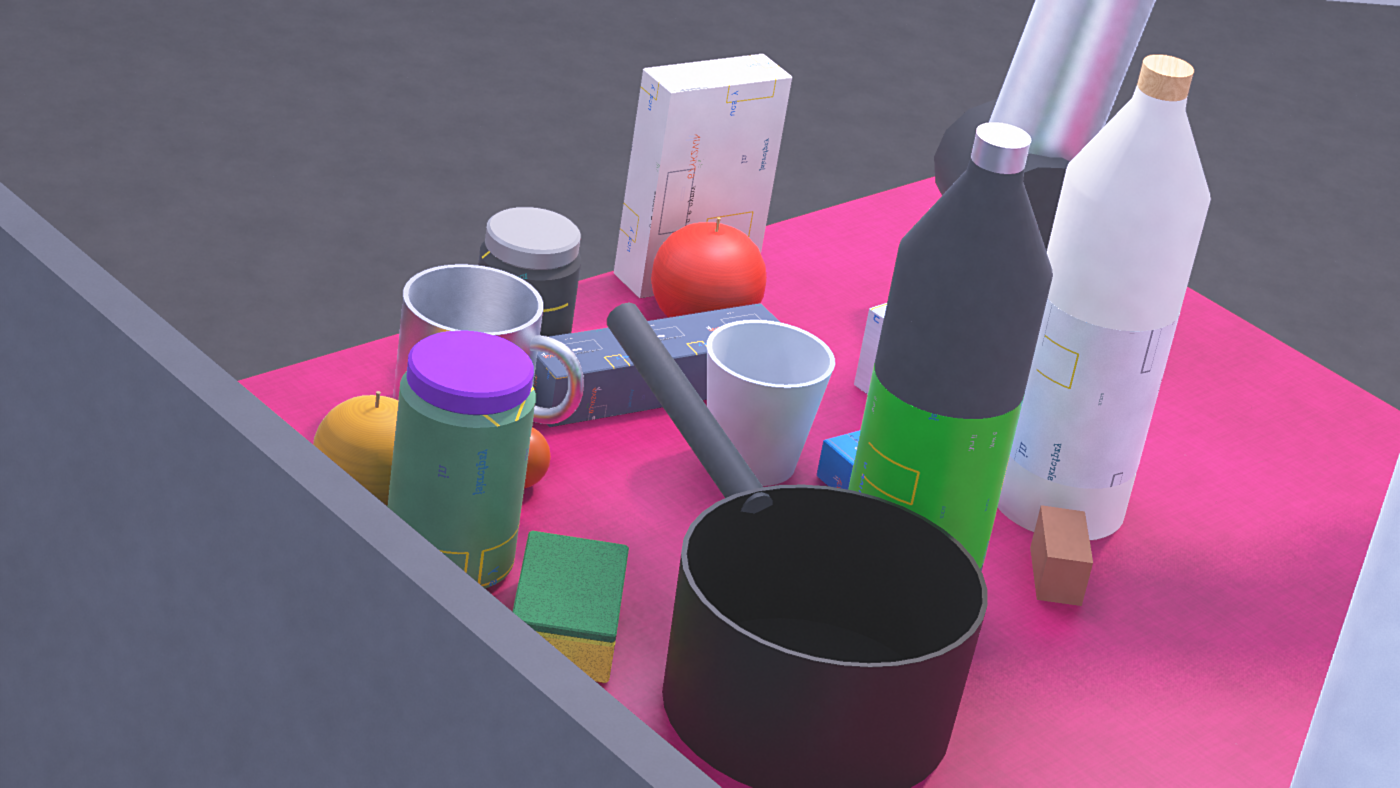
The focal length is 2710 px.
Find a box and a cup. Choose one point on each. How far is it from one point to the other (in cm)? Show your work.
Box: at (700, 155), depth ≈ 186.4 cm
Cup: at (766, 391), depth ≈ 166.9 cm
Difference across the image ≈ 16.8 cm
Depth difference = 186.4 − 166.9 = 19.5 cm
Straight-line distance = √(difference across the image² + depth difference²) = √(16.8² + 19.5²) = 25.7 cm
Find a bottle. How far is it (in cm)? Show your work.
Pixel: (958, 347)
Edge pixels: (915, 511), (1008, 125)
Size in pixels = √((1008 − 915)² + (511 − 125)²) = 397 px
Real size ≈ 23.0 cm
Distance from the camera = focal length × real size ÷ size in pixels = 2710 × 23.0 ÷ 397 = 157.0 cm
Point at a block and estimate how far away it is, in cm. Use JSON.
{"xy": [1061, 555], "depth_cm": 164.2}
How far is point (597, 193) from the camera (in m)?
3.42
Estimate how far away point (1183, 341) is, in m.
1.97
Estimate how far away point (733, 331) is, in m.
1.73
